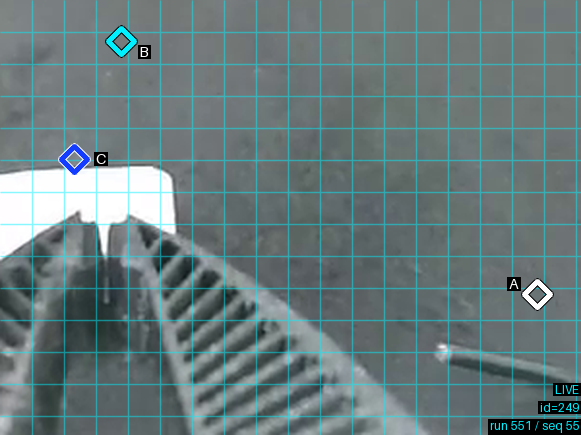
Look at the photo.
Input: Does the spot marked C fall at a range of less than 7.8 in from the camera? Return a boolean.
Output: False
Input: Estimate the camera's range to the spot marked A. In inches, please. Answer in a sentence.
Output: The camera is 10.1 in from the spot marked A.
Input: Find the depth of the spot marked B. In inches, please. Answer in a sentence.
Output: It's roughly 11.1 in from the lens.
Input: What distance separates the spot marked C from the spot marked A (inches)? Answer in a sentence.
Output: The distance is about 5.3 in.
